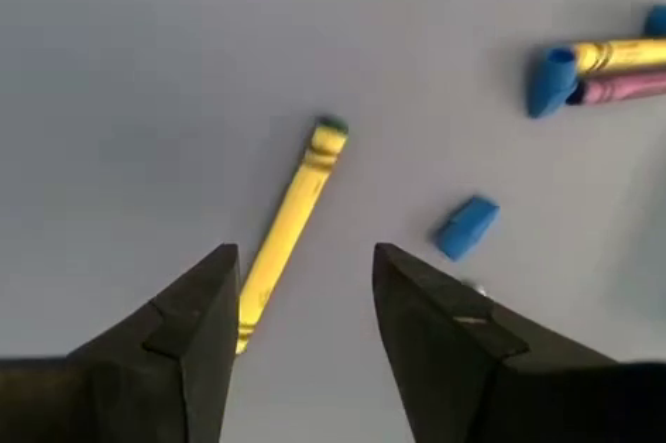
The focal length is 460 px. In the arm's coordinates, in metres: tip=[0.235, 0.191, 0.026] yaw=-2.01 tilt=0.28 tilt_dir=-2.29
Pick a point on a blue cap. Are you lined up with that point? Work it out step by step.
Blue cap: pixel (462, 232)
Where the gripper would land: (281, 216)
Error right in the image ≈ 0.065 m
Error up in the image ≈ -0.017 m
Image right, in the arm's axes = (cos(yaw), sin(yaw)) = (cos(-2.01), sin(-2.01)) = (-0.425, -0.905)
Image up, in the arm's axes = (-sin(yaw), cos(yaw)) = (0.905, -0.425)
Move = error right × image right + error up × image up = 0.065 × (-0.425, -0.905) + (-0.017) × (0.905, -0.425) = (-0.043, -0.052) m
Target = tip + move = (0.235, 0.191) + (-0.043, -0.052) = (0.192, 0.139) m
Distance to move = √((-0.043)² + (-0.052)²) = 0.067 m
Lined up (within 0.02 m)? 0.067 ≥ 0.02, so no
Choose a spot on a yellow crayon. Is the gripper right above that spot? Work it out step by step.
Yellow crayon: pixel (330, 133)
Where the gripper would land: (281, 216)
Error right in the image ≈ 0.014 m
Error up in the image ≈ 0.022 m
Image right, in the arm's axes = (cos(yaw), sin(yaw)) = (cos(-2.01), sin(-2.01)) = (-0.425, -0.905)
Image up, in the arm's axes = (-sin(yaw), cos(yaw)) = (0.905, -0.425)
Move = error right × image right + error up × image up = 0.014 × (-0.425, -0.905) + 0.022 × (0.905, -0.425) = (0.014, -0.022) m
Target = tip + move = (0.235, 0.191) + (0.014, -0.022) = (0.249, 0.169) m
Distance to move = √(0.014² + (-0.022)²) = 0.026 m
Lined up (within 0.02 m)? 0.026 ≥ 0.02, so no
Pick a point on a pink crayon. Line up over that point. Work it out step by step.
Pink crayon: pixel (615, 88)
Where the gripper would land: (281, 216)
Error right in the image ≈ 0.117 m
Error up in the image ≈ 0.028 m
Image right, in the arm's axes = (cos(yaw), sin(yaw)) = (cos(-2.01), sin(-2.01)) = (-0.425, -0.905)
Image up, in the arm's axes = (-sin(yaw), cos(yaw)) = (0.905, -0.425)
Move = error right × image right + error up × image up = 0.117 × (-0.425, -0.905) + 0.028 × (0.905, -0.425) = (-0.024, -0.118) m
Target = tip + move = (0.235, 0.191) + (-0.024, -0.118) = (0.211, 0.073) m
Distance to move = √((-0.024)² + (-0.118)²) = 0.120 m
Already lined up (within 0.02 m)? 0.120 ≥ 0.02, so no
